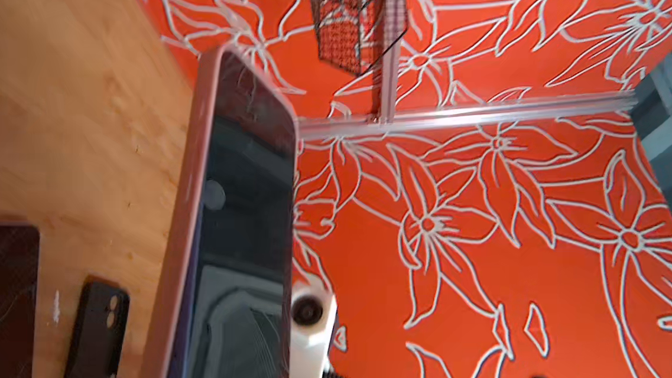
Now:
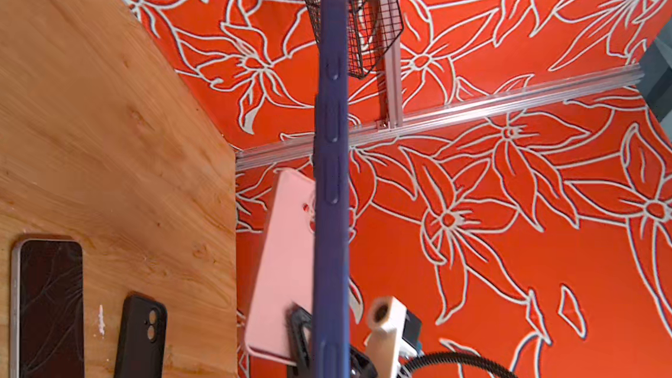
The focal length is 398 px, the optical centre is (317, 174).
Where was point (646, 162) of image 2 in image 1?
[627, 190]
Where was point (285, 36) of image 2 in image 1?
[283, 17]
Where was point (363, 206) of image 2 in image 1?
[344, 200]
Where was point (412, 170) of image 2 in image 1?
[397, 170]
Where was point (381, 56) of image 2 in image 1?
[380, 50]
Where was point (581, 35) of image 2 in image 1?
[583, 56]
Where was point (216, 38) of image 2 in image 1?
[209, 9]
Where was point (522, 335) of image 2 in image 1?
[486, 348]
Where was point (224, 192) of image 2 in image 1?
hidden
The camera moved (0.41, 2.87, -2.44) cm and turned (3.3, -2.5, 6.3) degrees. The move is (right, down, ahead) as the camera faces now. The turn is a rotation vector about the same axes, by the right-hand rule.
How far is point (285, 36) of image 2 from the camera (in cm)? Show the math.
Match in image 1: (283, 17)
Lens distortion: small, but non-square pixels can throw off triangulation
Estimated depth ≈ 71.8 cm
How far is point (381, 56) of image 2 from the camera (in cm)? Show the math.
Match in image 1: (380, 50)
Lens distortion: small, but non-square pixels can throw off triangulation
Estimated depth ≈ 75.8 cm
